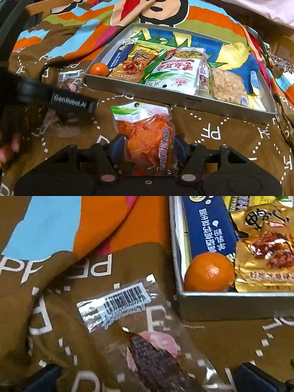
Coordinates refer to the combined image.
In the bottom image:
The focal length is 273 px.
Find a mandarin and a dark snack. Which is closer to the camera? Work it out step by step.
Mandarin: pixel (209, 272), depth ~ 15.9 cm
Dark snack: pixel (170, 384), depth ~ 12.5 cm
Depths: 12.5 < 15.9
Closer: dark snack
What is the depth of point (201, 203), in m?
0.223
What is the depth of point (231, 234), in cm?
19.7
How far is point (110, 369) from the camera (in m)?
0.134
